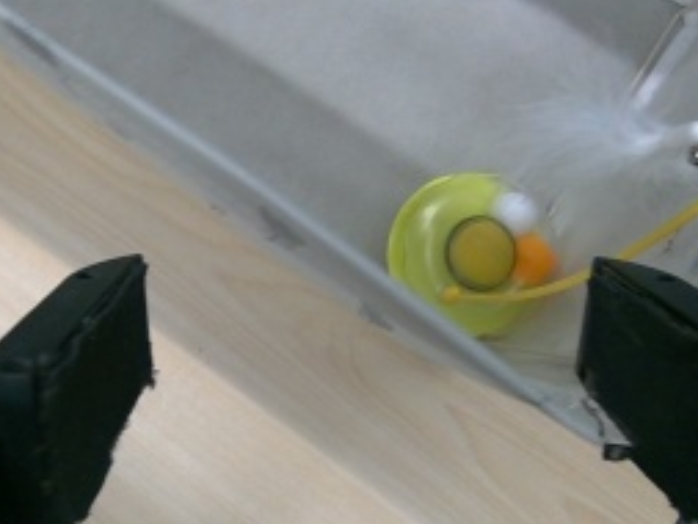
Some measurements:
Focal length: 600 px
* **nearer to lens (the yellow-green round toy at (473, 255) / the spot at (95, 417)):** spot at (95, 417)
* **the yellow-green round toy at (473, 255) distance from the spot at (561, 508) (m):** 0.160
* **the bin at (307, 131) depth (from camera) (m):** 0.366
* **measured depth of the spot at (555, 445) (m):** 0.360
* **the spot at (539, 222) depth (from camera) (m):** 0.344
